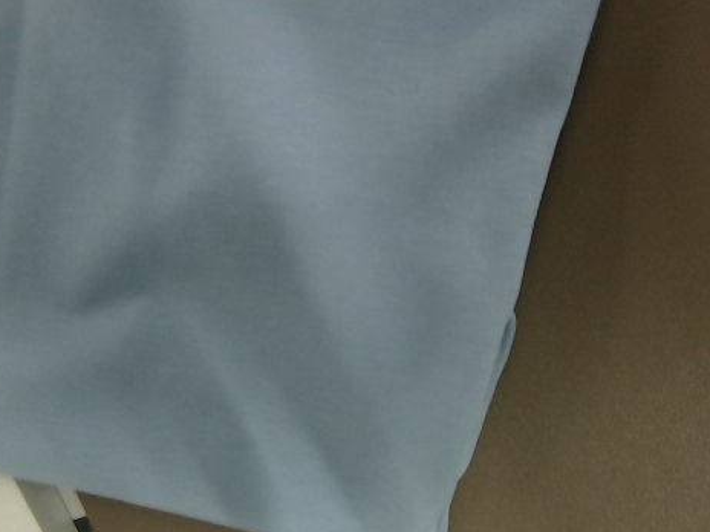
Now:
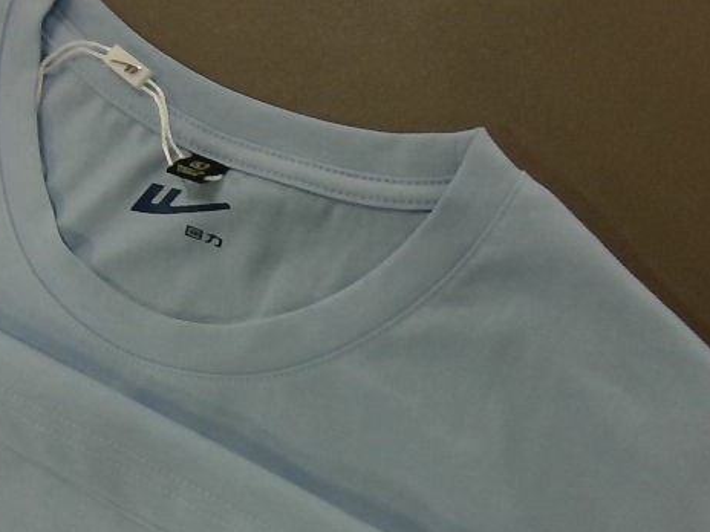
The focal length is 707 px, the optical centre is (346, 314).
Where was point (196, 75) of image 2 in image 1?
out of view
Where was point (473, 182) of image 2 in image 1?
out of view
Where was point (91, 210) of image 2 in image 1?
out of view
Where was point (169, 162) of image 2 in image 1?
out of view
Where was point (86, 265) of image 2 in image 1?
out of view
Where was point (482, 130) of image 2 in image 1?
out of view
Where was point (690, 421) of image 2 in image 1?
out of view
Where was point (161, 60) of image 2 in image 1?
out of view
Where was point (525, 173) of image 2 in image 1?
out of view
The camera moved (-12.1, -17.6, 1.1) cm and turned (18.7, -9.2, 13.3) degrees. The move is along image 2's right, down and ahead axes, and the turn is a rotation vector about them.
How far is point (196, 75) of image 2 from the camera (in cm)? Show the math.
Match in image 1: out of view, so can't triangulate
Depth ~ 24.7 cm
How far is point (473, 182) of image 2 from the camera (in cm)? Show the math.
Match in image 1: out of view, so can't triangulate
Depth ~ 22.3 cm
